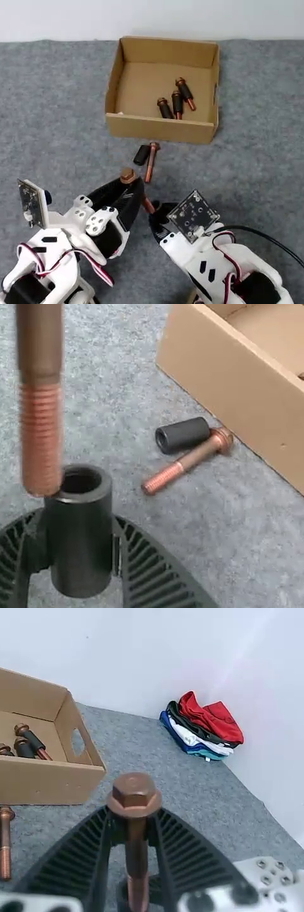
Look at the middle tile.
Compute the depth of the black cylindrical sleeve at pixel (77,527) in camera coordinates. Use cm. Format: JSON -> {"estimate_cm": 11.1}
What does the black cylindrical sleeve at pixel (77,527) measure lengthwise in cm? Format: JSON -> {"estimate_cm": 4.1}
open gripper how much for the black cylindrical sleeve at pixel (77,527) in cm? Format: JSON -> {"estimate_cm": 1.9}
